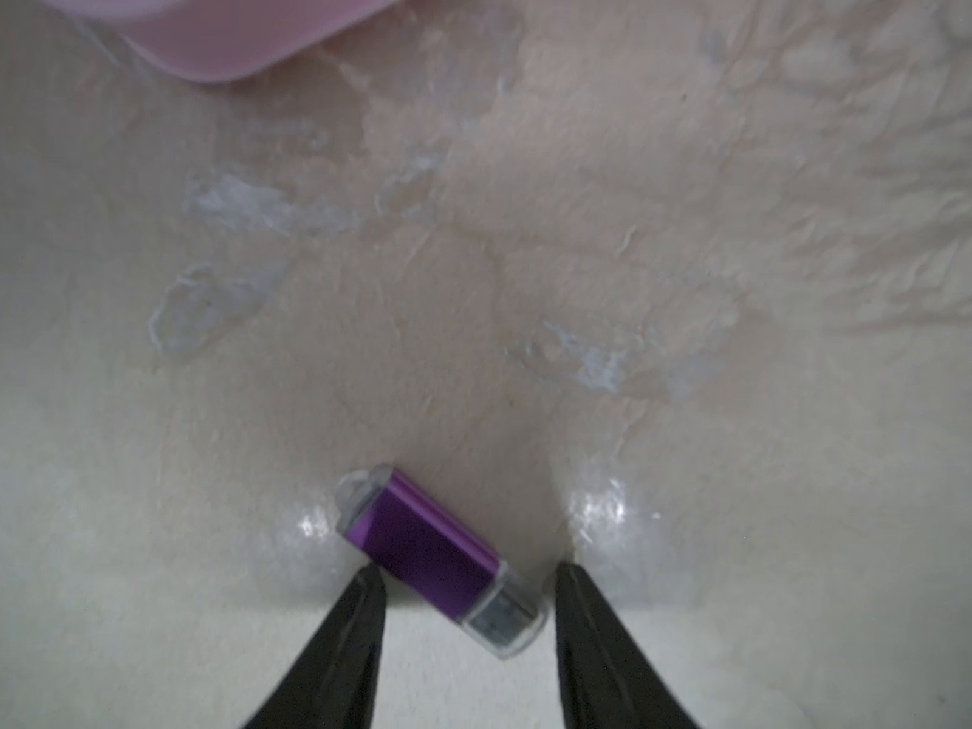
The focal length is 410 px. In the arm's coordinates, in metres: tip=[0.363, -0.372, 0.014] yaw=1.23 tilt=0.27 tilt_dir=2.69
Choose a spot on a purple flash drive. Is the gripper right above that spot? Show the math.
Purple flash drive: at (392, 522)
Going straight down, the gripper lands at: (476, 585)
Error right in the picture ≈ -0.017 m
Error up in the picture ≈ 0.019 m
Picture right, in the arm's axes = (cos(yaw), sin(yaw)) = (cos(1.23), sin(1.23)) = (0.334, 0.942)
Picture up, in the arm's axes = (-sin(yaw), cos(yaw)) = (-0.942, 0.334)
Move = error right × picture right + error up × picture up = -0.017 × (0.334, 0.942) + 0.019 × (-0.942, 0.334) = (-0.024, -0.010) m
Target = tip + move = (0.363, -0.372) + (-0.024, -0.010) = (0.339, -0.382) m
Length of the move = √((-0.024)² + (-0.010)²) = 0.026 m
Lined up (within 0.02 m)? 0.026 ≥ 0.02, so no
